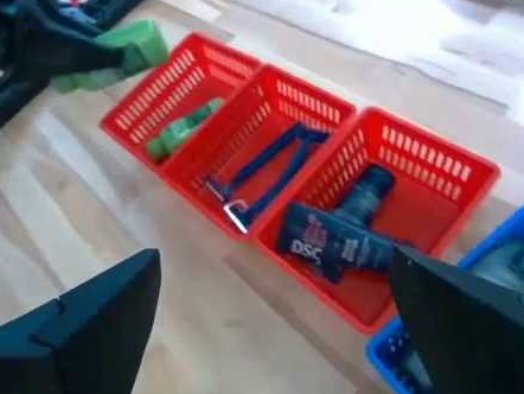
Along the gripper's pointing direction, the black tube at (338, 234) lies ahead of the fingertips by 17 centimeters.
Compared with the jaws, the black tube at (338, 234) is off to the right.
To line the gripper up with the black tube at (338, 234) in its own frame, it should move 6 centimeters right and 7 centimeters down.
